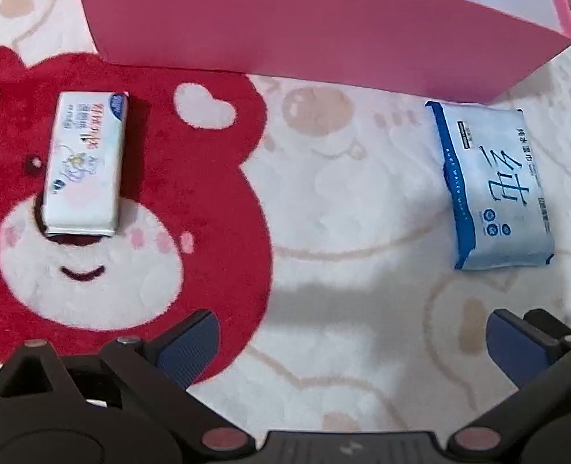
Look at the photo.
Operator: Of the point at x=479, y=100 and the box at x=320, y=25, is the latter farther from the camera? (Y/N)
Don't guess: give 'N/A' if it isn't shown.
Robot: N
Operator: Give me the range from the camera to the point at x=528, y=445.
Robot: 5.3 centimetres
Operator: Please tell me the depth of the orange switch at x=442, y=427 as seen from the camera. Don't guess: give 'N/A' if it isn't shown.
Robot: N/A
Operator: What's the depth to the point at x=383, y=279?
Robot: 25.3 centimetres
